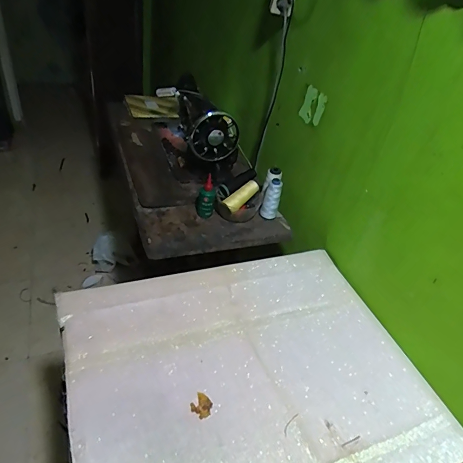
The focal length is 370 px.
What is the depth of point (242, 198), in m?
0.954
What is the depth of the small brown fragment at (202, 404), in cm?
59.4
